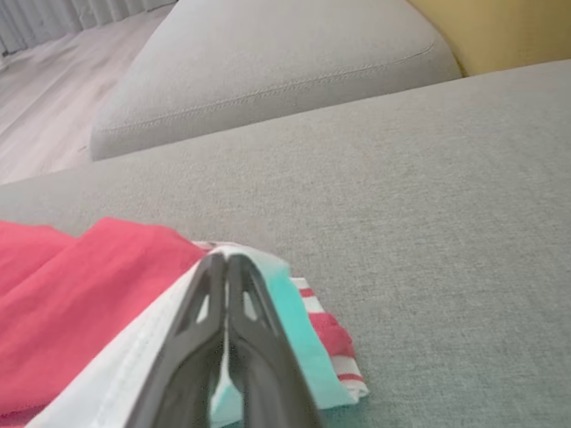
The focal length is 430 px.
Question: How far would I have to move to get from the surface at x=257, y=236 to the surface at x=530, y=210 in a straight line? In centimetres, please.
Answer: 15.2 centimetres

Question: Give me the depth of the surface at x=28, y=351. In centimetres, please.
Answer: 18.9 centimetres

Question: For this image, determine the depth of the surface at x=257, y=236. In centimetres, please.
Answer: 27.4 centimetres

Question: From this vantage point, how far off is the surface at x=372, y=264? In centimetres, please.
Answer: 24.0 centimetres

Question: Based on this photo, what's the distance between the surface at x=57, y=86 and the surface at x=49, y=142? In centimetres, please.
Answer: 82.6 centimetres

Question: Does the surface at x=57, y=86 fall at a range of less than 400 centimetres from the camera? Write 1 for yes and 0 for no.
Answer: 1

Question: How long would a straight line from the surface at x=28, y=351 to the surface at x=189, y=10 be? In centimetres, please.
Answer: 104.5 centimetres

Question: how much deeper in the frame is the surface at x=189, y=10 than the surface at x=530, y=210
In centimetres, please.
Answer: 80.4 centimetres

